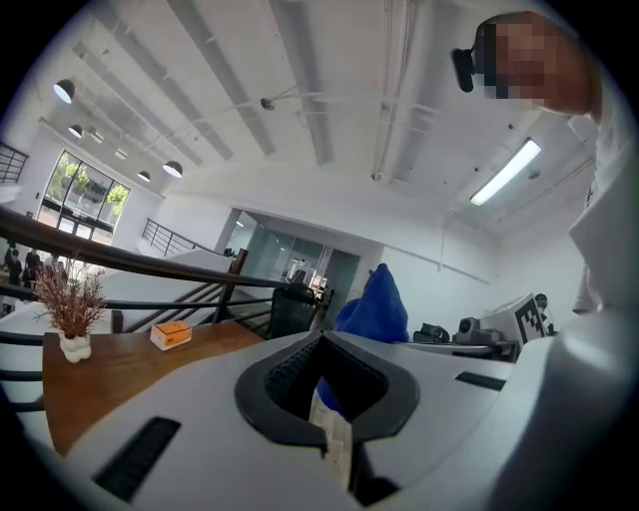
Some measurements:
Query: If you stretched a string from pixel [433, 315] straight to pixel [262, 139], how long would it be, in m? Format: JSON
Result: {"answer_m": 4.93}
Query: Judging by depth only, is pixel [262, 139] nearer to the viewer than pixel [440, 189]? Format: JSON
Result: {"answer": false}
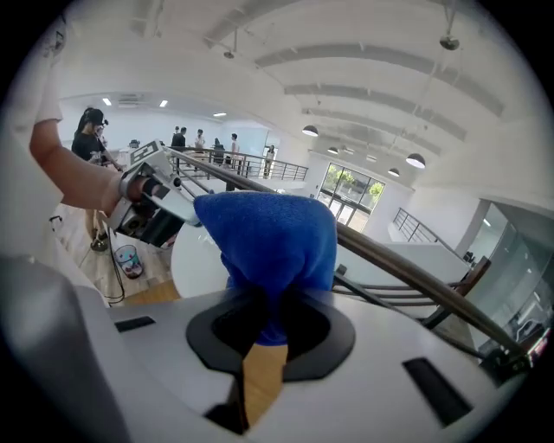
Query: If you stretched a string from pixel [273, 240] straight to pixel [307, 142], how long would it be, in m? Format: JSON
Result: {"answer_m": 7.81}
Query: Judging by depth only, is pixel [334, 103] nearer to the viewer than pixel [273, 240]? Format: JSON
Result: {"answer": false}
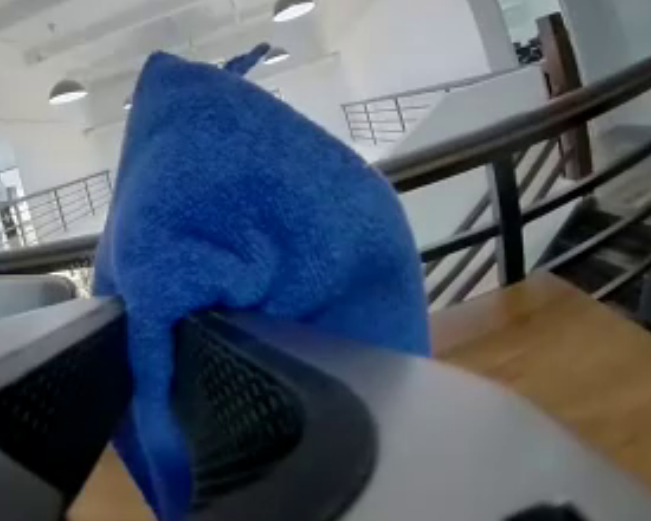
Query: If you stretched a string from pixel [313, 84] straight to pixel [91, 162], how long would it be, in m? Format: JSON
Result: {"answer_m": 5.44}
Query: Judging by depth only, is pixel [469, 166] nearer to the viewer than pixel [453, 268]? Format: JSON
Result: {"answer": true}
